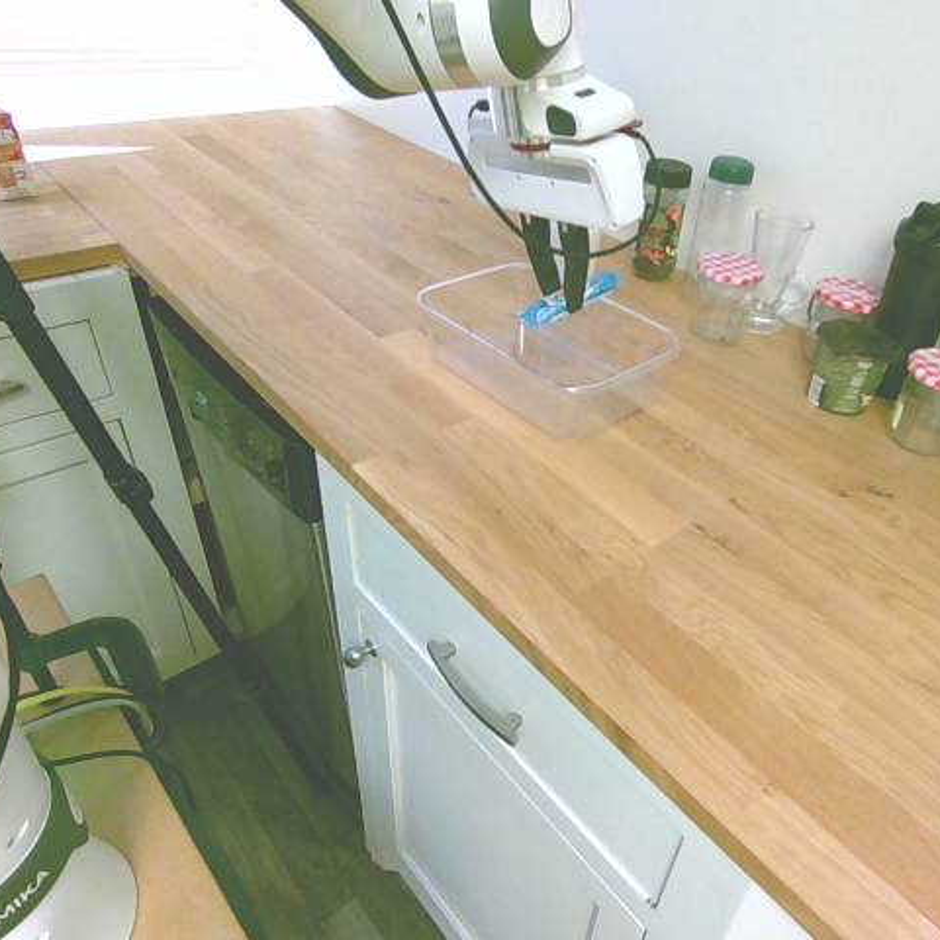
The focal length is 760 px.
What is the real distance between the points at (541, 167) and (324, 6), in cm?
22.6
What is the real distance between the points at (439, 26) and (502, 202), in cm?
22.4
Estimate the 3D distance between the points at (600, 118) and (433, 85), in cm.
13.4
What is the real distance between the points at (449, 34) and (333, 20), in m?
0.082
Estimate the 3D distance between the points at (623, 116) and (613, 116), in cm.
1.3
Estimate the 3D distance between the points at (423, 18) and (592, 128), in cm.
15.1
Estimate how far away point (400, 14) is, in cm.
53.6
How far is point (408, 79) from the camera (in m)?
0.574
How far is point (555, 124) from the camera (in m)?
0.629
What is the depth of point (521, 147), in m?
0.673
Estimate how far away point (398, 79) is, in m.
0.576
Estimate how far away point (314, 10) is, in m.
0.519
